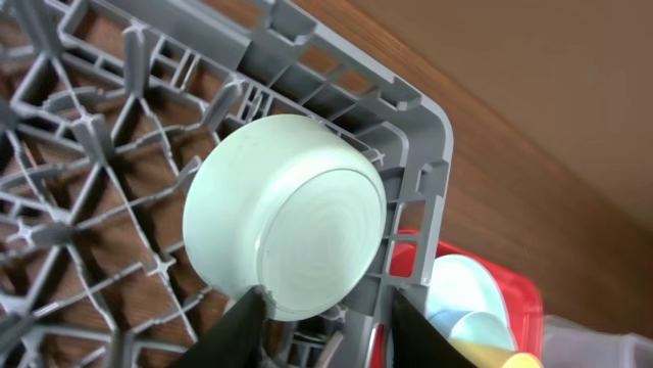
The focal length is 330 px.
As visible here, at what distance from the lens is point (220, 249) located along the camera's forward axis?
0.509 ft

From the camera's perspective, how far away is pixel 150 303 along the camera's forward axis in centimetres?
22.6

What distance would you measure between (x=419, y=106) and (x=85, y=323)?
0.881 ft

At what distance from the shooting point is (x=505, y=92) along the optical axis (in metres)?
0.429

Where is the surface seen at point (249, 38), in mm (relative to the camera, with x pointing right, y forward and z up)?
(-55, 230, 102)

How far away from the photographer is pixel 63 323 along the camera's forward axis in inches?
7.74

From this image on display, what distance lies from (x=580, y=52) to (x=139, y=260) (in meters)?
0.455

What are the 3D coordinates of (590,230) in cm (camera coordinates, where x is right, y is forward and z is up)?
(45.2, 56.4, -7.9)

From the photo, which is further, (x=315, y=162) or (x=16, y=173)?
(x=16, y=173)

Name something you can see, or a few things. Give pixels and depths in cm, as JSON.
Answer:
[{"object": "grey dishwasher rack", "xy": [429, 133], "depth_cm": 27.0}, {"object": "pale mint bowl", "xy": [286, 209], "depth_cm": 15.2}]

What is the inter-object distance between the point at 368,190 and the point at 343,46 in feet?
0.327

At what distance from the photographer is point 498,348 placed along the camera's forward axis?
287mm

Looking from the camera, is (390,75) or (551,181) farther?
(551,181)

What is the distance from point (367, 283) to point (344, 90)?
15.7 cm

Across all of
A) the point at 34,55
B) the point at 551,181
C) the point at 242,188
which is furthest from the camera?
the point at 551,181

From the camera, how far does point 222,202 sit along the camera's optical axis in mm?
153

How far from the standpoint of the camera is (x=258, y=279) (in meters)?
0.151

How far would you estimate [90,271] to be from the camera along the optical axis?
0.211 metres
